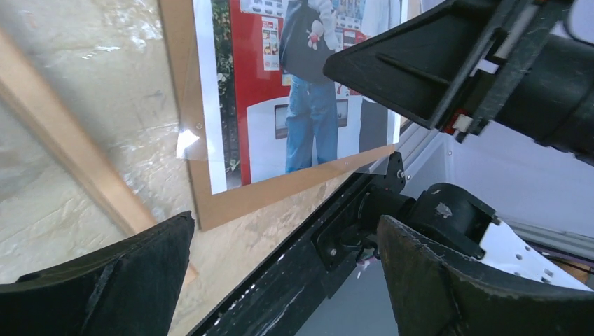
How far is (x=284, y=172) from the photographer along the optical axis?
300 millimetres

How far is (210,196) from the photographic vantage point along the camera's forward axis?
250mm

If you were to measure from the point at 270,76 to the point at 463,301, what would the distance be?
0.773ft

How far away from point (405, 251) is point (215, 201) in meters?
0.182

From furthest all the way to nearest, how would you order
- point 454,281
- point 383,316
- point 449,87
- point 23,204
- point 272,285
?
point 383,316 → point 272,285 → point 23,204 → point 449,87 → point 454,281

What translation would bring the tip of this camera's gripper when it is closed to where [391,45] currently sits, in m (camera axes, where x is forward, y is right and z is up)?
(0.021, 0.059, 0.095)

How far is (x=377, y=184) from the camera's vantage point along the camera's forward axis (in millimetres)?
423

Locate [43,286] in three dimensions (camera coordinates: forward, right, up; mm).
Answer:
(62, -54, -24)

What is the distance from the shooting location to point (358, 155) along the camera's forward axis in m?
0.380

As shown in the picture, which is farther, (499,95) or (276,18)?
(276,18)

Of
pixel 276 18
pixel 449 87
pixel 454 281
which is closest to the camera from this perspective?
pixel 454 281

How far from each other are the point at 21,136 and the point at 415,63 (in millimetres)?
221

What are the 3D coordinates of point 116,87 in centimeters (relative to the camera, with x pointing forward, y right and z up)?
(19.1, -11.9, 5.4)

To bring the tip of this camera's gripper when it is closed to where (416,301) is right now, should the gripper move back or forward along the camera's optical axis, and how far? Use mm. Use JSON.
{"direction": "back", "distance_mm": 49}

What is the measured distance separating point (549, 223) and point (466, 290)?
653mm

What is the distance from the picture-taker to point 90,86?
0.596ft

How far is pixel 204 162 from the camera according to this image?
0.788ft

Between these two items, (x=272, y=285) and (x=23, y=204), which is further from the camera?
(x=272, y=285)

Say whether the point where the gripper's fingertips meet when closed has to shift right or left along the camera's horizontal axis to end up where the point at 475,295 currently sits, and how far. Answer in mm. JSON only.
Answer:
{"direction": "right", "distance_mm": 47}

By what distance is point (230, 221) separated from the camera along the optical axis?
0.273 meters

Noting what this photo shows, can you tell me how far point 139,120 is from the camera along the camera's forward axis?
204mm

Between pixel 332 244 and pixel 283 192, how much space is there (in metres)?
0.119

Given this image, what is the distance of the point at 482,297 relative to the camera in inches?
2.53

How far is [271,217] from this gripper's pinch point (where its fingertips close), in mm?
162

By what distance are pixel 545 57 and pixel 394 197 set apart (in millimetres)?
242

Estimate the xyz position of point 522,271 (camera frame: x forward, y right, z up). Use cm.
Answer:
(28.7, 21.4, -9.8)

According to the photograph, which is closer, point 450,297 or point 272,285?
point 450,297
